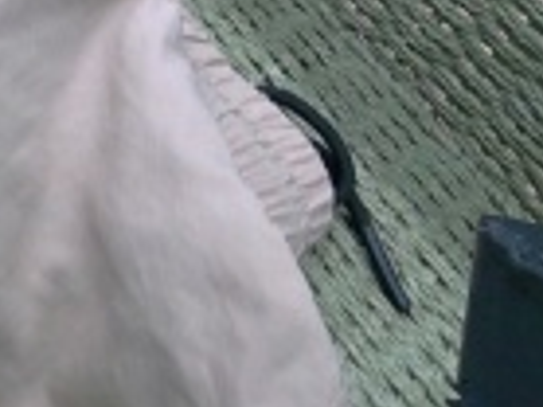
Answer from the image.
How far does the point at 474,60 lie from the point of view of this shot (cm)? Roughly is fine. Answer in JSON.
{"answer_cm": 34}
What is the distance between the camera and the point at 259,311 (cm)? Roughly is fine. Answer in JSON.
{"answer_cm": 20}
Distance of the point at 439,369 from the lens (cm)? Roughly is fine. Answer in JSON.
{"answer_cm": 31}
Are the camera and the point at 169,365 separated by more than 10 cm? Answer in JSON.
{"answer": true}
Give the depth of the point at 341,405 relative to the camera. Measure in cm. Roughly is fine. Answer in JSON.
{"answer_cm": 20}
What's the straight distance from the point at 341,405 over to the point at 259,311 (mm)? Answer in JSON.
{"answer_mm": 28}
